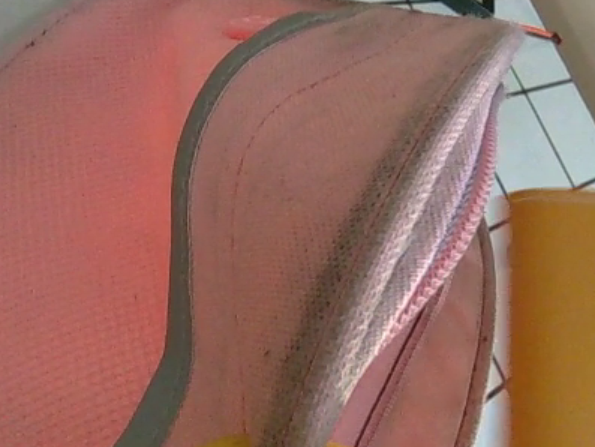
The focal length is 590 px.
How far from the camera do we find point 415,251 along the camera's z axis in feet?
0.249

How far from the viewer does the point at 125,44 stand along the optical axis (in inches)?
7.74

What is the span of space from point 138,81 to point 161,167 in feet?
0.101

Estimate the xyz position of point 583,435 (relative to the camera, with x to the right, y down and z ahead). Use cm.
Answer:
(6.5, 4.9, 13.8)

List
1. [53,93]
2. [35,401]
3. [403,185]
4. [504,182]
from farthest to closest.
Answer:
[504,182] → [53,93] → [35,401] → [403,185]

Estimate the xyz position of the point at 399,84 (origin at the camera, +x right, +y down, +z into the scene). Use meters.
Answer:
(0.015, -0.021, 0.093)

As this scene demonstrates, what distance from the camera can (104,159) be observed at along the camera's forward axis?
181 millimetres

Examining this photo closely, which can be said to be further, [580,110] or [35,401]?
[580,110]

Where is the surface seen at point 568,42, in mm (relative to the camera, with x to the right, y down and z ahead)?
(283, -189, 651)

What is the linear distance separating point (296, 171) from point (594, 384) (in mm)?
93

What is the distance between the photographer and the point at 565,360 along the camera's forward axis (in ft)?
0.464

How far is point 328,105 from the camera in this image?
3.96 inches

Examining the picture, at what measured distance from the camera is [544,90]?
58.7 cm

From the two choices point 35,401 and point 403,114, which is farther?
point 35,401

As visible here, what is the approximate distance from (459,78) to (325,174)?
23 mm

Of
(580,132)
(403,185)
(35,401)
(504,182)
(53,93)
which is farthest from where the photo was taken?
(580,132)

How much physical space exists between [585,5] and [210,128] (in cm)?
64.6

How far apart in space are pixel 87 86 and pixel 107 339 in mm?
82

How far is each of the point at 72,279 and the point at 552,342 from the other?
0.126 m

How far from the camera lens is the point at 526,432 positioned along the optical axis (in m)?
0.140

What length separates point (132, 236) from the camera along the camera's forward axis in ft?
0.574

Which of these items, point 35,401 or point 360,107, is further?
point 35,401

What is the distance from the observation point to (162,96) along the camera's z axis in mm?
194
